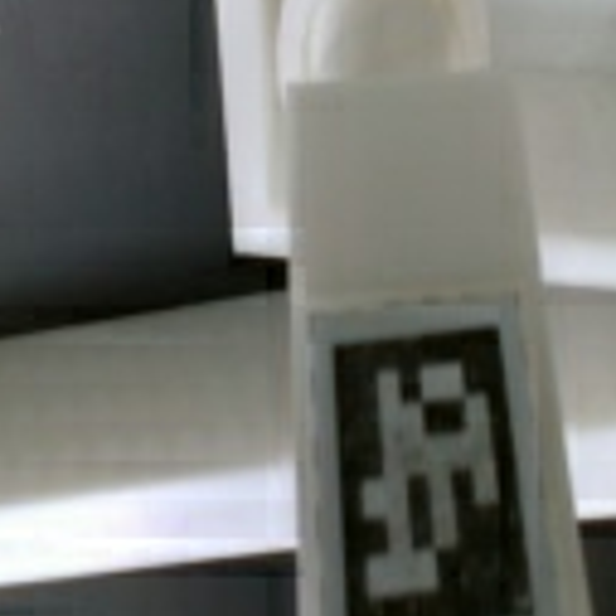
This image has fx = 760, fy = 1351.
(1) Please verify whether the lens is less than 8 centimetres from pixel x=288, y=414. Return a boolean.
Solution: False
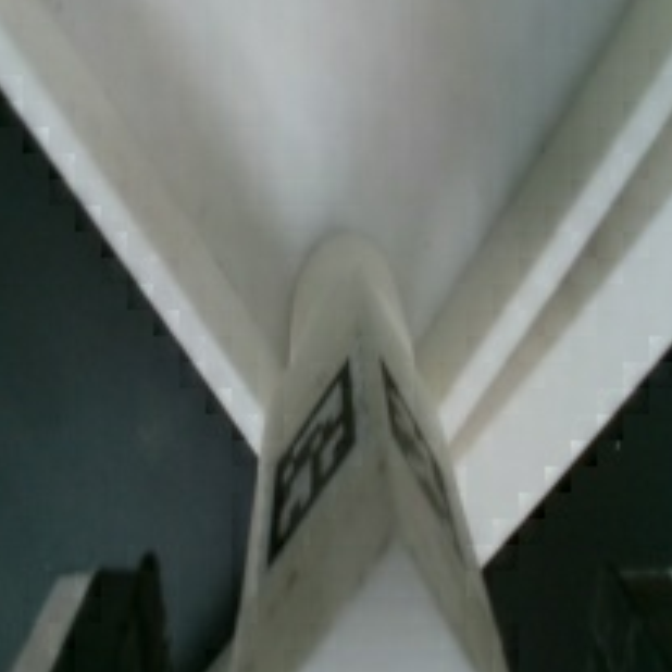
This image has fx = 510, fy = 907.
(2) Please verify whether the lens is less than 9 centimetres from pixel x=151, y=50. Return a boolean.
Solution: False
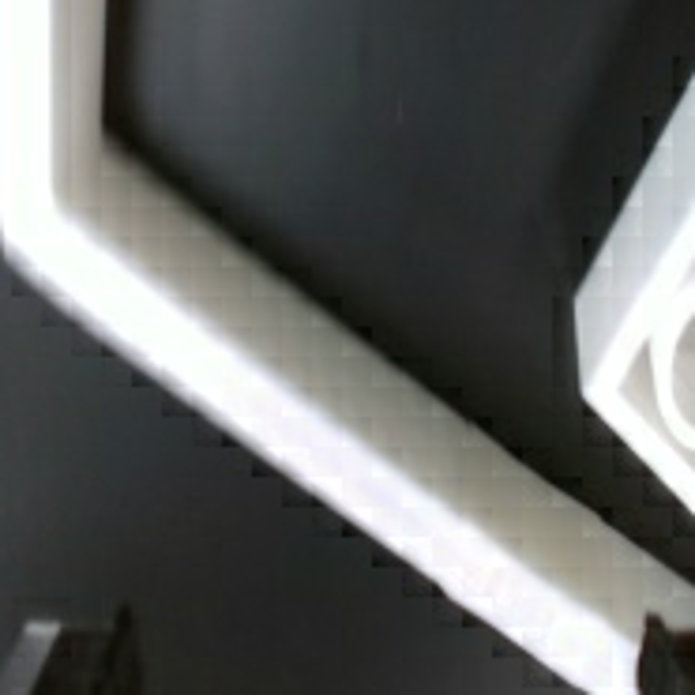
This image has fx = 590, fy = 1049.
(3) Please verify whether the lens is less than 30 centimetres from pixel x=167, y=144. Return a boolean.
Solution: True
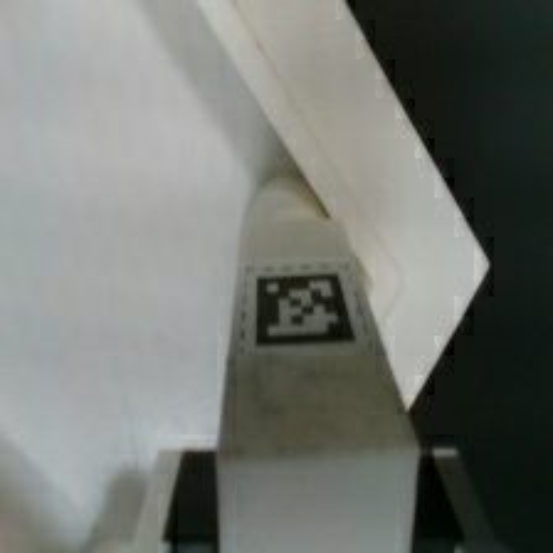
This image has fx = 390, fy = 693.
(4) Please verify whether the lens is less than 9 centimetres from pixel x=460, y=290. Return a boolean.
Solution: False
